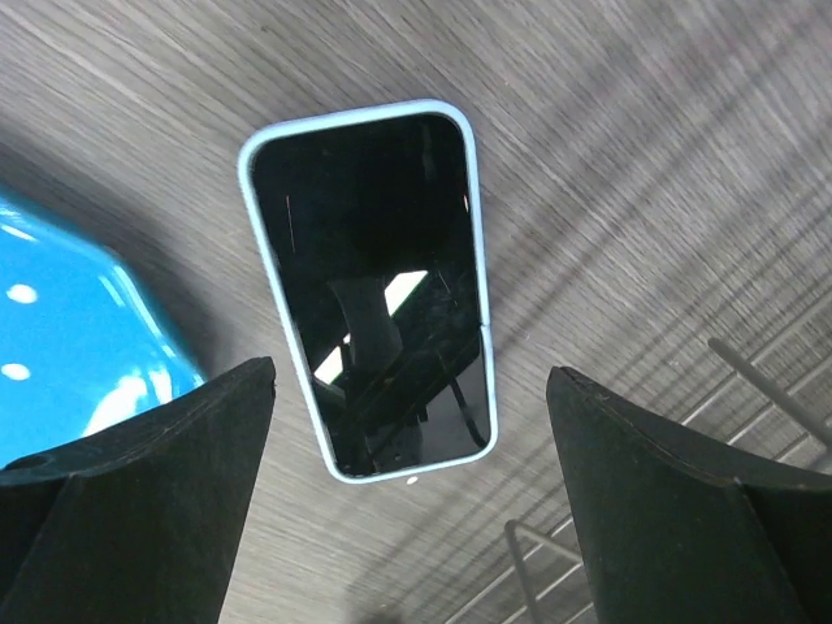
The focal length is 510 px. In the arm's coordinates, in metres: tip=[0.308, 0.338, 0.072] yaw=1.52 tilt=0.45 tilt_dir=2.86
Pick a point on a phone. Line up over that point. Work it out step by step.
Phone: pixel (362, 198)
Spot straight below the gripper: (397, 310)
Error right in the picture ≈ -0.012 m
Error up in the picture ≈ 0.041 m
Picture right, in the arm's axes = (cos(yaw), sin(yaw)) = (cos(1.52), sin(1.52)) = (0.051, 0.999)
Picture up, in the arm's axes = (-sin(yaw), cos(yaw)) = (-0.999, 0.051)
Move = error right * picture right + error up * picture up = -0.012 * (0.051, 0.999) + 0.041 * (-0.999, 0.051) = (-0.042, -0.010) m
New position = tip + move = (0.308, 0.338) + (-0.042, -0.010) = (0.266, 0.328) m
Distance to move = sqrt((-0.042)^2 + (-0.010)^2) = 0.043 m
Lined up before the move (within 0.02 m)? 0.043 >= 0.02, so no
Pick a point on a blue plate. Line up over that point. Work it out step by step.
Blue plate: pixel (91, 354)
Spot straight below the gripper: (397, 310)
Error right in the picture ≈ -0.112 m
Error up in the picture ≈ -0.013 m
Picture right, in the arm's axes = (cos(yaw), sin(yaw)) = (cos(1.52), sin(1.52)) = (0.051, 0.999)
Picture up, in the arm's axes = (-sin(yaw), cos(yaw)) = (-0.999, 0.051)
Move = error right * picture right + error up * picture up = -0.112 * (0.051, 0.999) + (-0.013) * (-0.999, 0.051) = (0.007, -0.113) m
New position = tip + move = (0.308, 0.338) + (0.007, -0.113) = (0.315, 0.225) m
Distance to move = sqrt(0.007^2 + (-0.113)^2) = 0.113 m
Lined up before the move (within 0.02 m)? 0.113 >= 0.02, so no
